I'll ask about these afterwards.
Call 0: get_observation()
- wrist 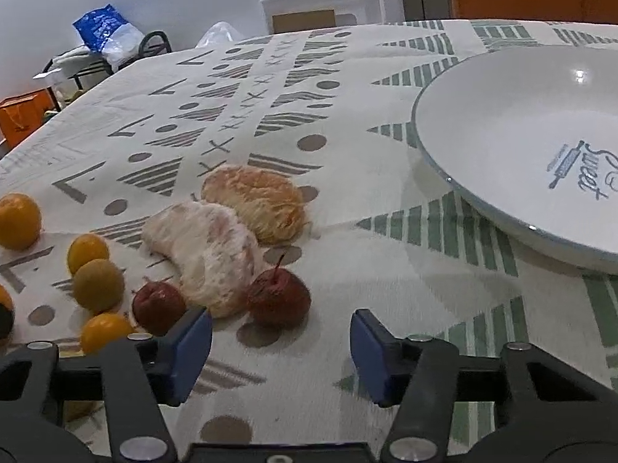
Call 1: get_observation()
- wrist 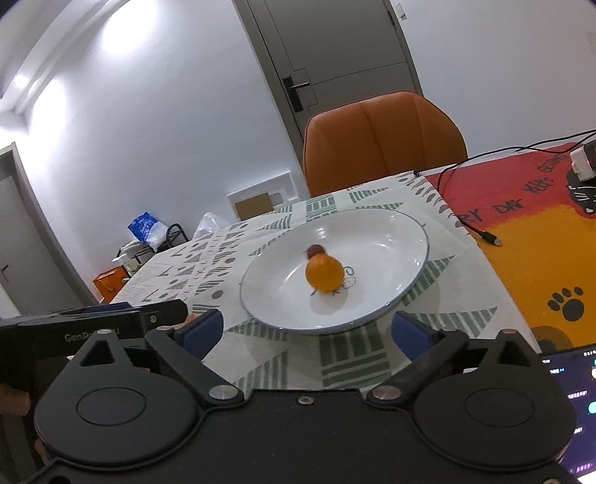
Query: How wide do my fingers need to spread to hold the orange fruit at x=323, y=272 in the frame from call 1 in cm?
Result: Something like 4.3 centimetres.
